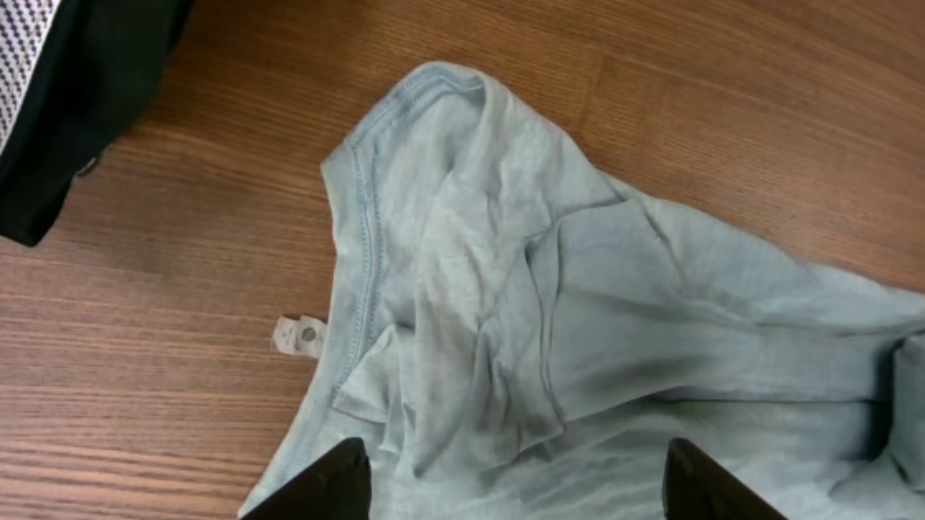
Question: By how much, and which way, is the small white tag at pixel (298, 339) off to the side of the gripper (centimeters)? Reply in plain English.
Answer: Laterally, the small white tag at pixel (298, 339) lies away from the gripper tips by 9.9 cm left.

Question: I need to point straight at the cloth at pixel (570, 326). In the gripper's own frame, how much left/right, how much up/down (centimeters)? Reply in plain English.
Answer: The alignment correction needed for the cloth at pixel (570, 326) in the end effector's frame is 2.6 cm right and 7.5 cm down.

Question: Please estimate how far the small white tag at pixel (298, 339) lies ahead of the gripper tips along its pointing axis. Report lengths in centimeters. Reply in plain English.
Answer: Ignoring sideways offset, the small white tag at pixel (298, 339) is ahead of the fingertips along the gripper's pointing direction by 13.1 cm.

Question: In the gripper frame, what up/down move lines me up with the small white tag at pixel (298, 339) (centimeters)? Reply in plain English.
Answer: The TCP, moving up or down in the gripper's own frame to center on the small white tag at pixel (298, 339), needs to go 5.8 cm down.

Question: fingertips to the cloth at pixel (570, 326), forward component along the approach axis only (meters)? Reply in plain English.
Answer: In the pointing direction, the distance still to close between the jaws and the cloth at pixel (570, 326) is 0.170 m.

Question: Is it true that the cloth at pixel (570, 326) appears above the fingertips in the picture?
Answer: Yes.

